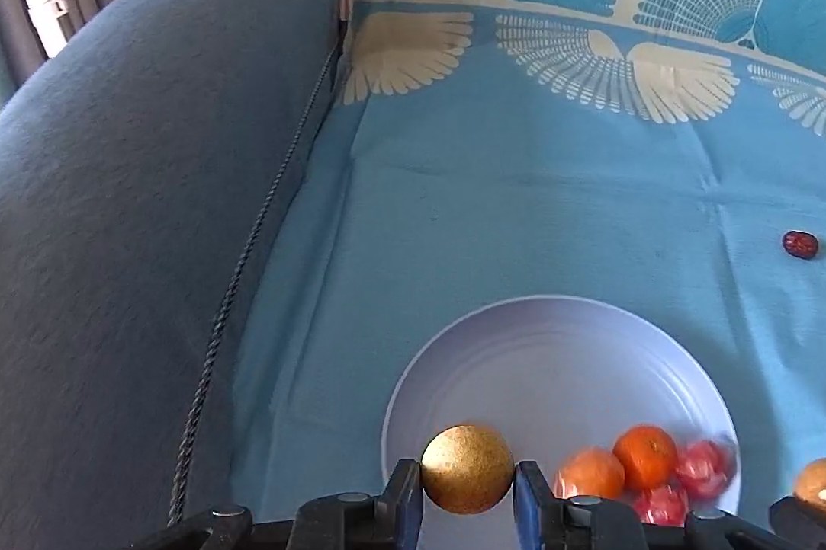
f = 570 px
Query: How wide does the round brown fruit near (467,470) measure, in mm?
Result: 23mm
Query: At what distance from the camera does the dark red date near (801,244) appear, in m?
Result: 0.400m
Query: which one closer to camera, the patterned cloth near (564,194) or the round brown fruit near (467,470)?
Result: the round brown fruit
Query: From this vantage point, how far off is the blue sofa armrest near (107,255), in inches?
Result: 8.5in
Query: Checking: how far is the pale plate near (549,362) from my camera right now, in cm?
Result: 33.4cm
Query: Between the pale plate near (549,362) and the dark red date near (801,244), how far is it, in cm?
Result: 24.7cm
